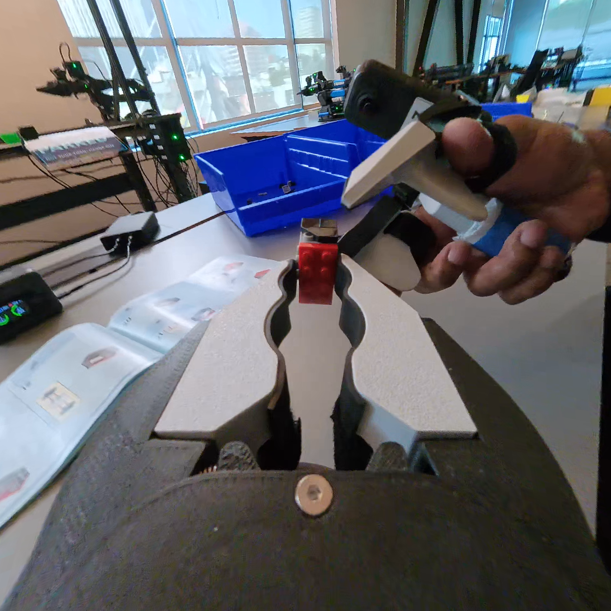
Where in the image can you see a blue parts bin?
(284, 181)

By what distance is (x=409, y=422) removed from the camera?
0.066 meters

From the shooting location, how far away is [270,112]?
3381 mm

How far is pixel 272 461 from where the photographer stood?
0.637ft

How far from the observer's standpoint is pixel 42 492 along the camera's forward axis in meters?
0.205

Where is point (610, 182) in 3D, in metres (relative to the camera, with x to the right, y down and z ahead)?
(0.193, -0.078, 0.182)

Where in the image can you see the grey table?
[501, 376]

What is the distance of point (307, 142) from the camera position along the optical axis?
58.7 cm

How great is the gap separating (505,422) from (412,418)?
0.066 feet

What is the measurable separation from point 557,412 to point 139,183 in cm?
248.1

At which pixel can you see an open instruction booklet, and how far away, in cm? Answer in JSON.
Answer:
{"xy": [82, 363], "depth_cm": 26.3}

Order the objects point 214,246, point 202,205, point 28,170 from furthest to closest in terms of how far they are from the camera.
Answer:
point 28,170
point 202,205
point 214,246

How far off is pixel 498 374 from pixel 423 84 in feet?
0.730

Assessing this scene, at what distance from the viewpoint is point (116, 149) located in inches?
49.70

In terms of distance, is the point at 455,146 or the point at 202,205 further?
the point at 202,205

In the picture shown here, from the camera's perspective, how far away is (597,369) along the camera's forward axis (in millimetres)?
212

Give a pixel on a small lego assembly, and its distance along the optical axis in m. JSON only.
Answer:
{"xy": [316, 274], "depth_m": 0.130}

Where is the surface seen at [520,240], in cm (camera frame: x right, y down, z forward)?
(12.3, -3.8, 16.7)

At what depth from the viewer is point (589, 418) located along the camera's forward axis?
187 millimetres

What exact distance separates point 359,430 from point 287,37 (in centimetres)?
442.4

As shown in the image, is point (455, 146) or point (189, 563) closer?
point (189, 563)
